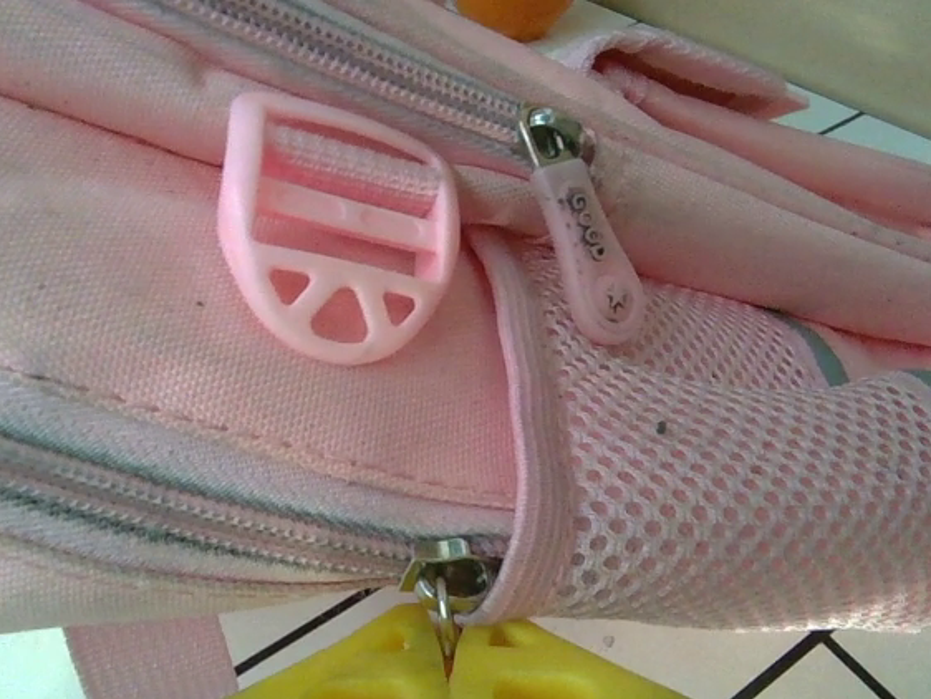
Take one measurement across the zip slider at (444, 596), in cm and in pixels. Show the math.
Physical span ≈ 1.1 cm
Opposite edges: (405, 575), (472, 611)
Span in the image = √((472 − 405)² + (611 − 575)²) = 76 px
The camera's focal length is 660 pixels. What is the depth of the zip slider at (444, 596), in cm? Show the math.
Depth = focal length × physical span ÷ span in the image = 660 × 1.1 ÷ 76 = 9.6 cm
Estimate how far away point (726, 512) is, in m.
0.100
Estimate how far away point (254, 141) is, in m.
0.089
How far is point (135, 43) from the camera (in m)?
0.092
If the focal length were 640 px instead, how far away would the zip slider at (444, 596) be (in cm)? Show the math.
Depth = focal length × physical span ÷ span in the image = 640 × 1.1 ÷ 76 = 9.3 cm
